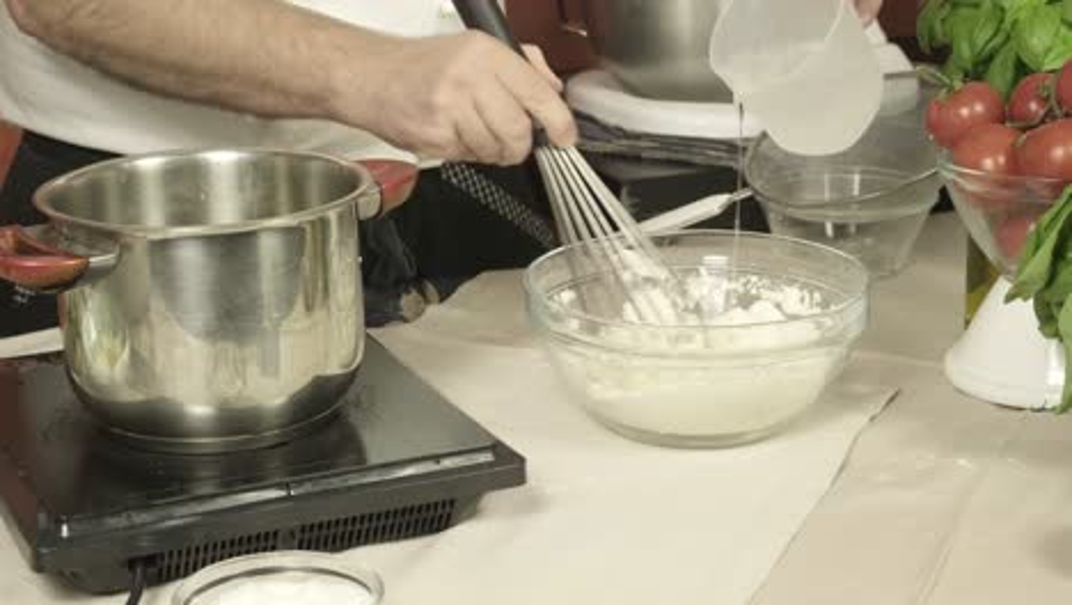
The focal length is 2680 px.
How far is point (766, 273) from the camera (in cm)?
197.6
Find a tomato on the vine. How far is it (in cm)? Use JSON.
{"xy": [963, 113], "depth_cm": 187.4}
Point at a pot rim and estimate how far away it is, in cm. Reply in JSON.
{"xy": [202, 230], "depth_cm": 162.1}
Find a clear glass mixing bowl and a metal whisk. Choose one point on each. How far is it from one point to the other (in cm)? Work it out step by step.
Clear glass mixing bowl: at (704, 356), depth: about 178.4 cm
Metal whisk: at (608, 237), depth: about 188.9 cm
Difference across the image: about 10.2 cm
Depth difference = 188.9 - 178.4 = 10.5 cm
Total distance = sqrt(difference across the image^2 + depth difference^2) = sqrt(10.2^2 + 10.5^2) = 14.6 cm
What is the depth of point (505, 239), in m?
2.39
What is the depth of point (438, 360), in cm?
199.4
